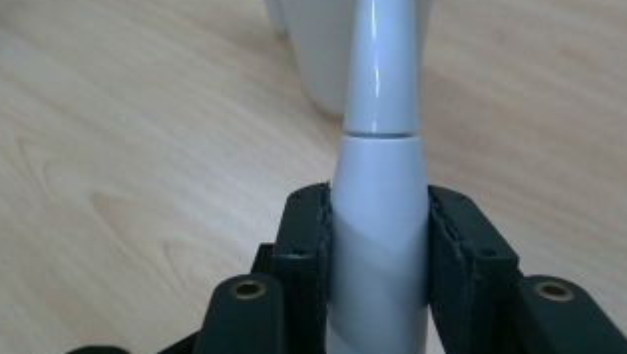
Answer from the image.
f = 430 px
How far is the spot at [142, 213] from where the picture was taken? Reply in plain English. -> The spot at [142, 213] lies at roughly 239 millimetres from the camera.
How far is the spot at [72, 26] from where the picture was taken? Reply in plain English. -> The spot at [72, 26] lies at roughly 328 millimetres from the camera.
How far is the spot at [444, 116] from where the picture was taken? Reply in plain English. -> The spot at [444, 116] lies at roughly 243 millimetres from the camera.
How far is the spot at [6, 273] from where the picture was taken? Reply in plain English. -> The spot at [6, 273] lies at roughly 232 millimetres from the camera.
How far is the spot at [502, 203] from where the picture was taken? Reply in plain English. -> The spot at [502, 203] lies at roughly 212 millimetres from the camera.
